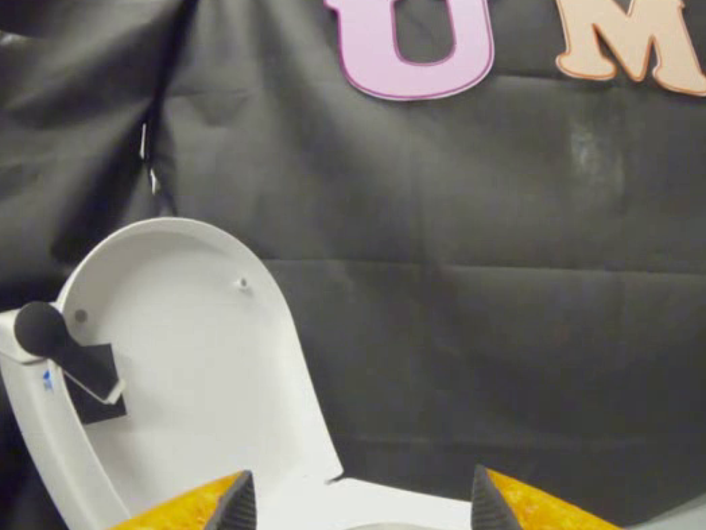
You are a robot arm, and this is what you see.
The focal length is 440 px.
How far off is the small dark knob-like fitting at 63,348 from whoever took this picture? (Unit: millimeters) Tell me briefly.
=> Roughly 279 mm.
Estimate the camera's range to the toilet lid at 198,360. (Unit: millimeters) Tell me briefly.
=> The depth is 470 mm.
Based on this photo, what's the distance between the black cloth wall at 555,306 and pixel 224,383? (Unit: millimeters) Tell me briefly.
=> Looks like 520 mm.
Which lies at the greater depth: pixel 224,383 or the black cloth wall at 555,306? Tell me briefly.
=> The black cloth wall at 555,306, by depth.
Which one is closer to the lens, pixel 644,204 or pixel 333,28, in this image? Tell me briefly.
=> The nearer one is pixel 644,204.
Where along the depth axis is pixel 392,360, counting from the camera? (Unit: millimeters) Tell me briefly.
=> Pixel 392,360 sits about 734 mm away.
